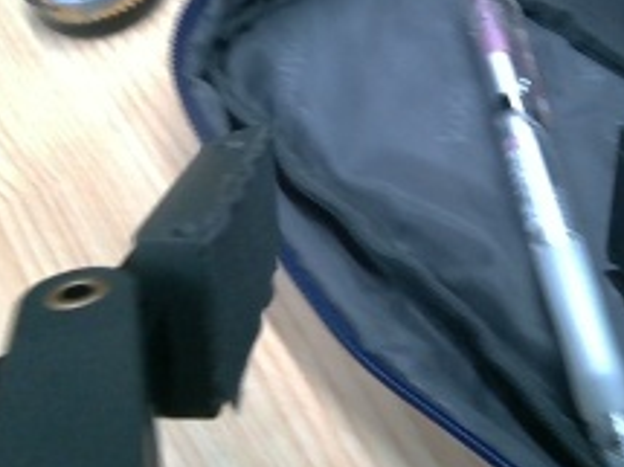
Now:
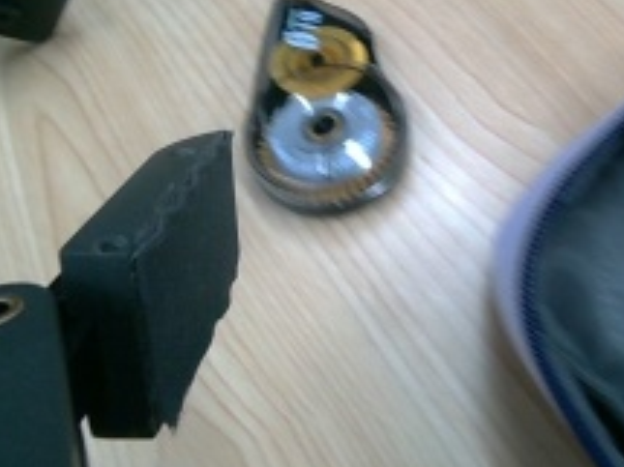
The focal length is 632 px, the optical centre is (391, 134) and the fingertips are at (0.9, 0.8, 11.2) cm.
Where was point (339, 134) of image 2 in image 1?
out of view
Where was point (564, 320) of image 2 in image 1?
[249, 86]
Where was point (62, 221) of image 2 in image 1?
out of view
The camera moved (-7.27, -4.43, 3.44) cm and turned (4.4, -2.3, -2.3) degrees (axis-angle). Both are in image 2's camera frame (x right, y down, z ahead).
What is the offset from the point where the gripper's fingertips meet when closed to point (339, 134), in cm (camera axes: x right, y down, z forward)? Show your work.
Same point in image 1: out of view, so can't triangulate
Depth by eye ≈ 18.5 cm
Right of the camera = (x - centre x) · depth / focal length = (339 - 391) · 18.5 / 632 = -1.5 cm
Down from the camera = (y - centre y) · depth / focal length = (134 - 134) · 18.5 / 632 = 0.0 cm
From the fingertips = (right, down, depth) - fingertips = (-1.5, 0.0, 18.5) - (0.9, 0.8, 11.2) = (-2.4, -0.8, 7.3) cm
Between the fingers? no
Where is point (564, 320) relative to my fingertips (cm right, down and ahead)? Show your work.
Same point in image 1: (249, 86)
Lens distortion: small
Corrected for the turn = (249, 86) rotated by (-4.4, 2.3, 2.3) degrees = (277, 130)
Shift in x = 277 - 564 = -287 px
Pixels from centre = 277 - 391 = -114 px
Depth = (focal length · move right - pixels from centre · move ahead) / shift = (632 · (-7.27) - (-114) · 3.44) / (-287) = (-4594.64 - (-392.16)) / (-287) = -4202.48 / (-287) = 14.6 cm
Right of the camera = (x - centre x) · depth / focal length = (564 - 391) · 14.6 / 632 = 4.0 cm
Down from the camera = (y - centre y) · depth / focal length = (320 - 134) · 14.6 / 632 = 4.3 cm
From the fingertips = (right, down, depth) - fingertips = (4.0, 4.3, 14.6) - (0.9, 0.8, 11.2) = (3.1, 3.5, 3.4) cm
Between the fingers? no
